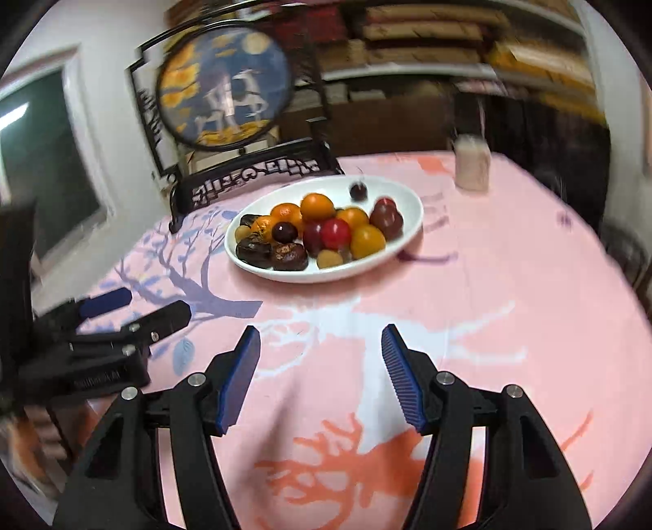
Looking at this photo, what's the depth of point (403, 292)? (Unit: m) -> 0.223 metres
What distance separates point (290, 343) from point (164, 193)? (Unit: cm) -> 147.5 centimetres
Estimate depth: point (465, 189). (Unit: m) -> 0.364 metres
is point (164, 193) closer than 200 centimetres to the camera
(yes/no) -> yes
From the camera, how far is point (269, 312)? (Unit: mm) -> 236 millimetres
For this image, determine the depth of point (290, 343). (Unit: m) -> 0.203 metres
